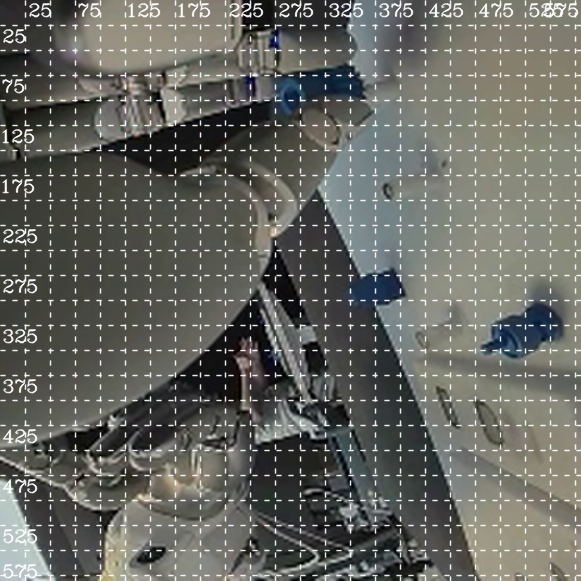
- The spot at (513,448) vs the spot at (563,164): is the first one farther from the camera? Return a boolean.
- True
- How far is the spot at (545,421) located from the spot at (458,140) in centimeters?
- ~11 cm.
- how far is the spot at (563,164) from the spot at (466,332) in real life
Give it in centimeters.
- ~10 cm.
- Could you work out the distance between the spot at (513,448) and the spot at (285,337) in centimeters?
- ~150 cm.
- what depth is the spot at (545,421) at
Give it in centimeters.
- ~13 cm.
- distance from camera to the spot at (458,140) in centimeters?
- ~12 cm.
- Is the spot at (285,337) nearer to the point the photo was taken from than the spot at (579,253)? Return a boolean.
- False
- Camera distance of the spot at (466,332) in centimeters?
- ~17 cm.
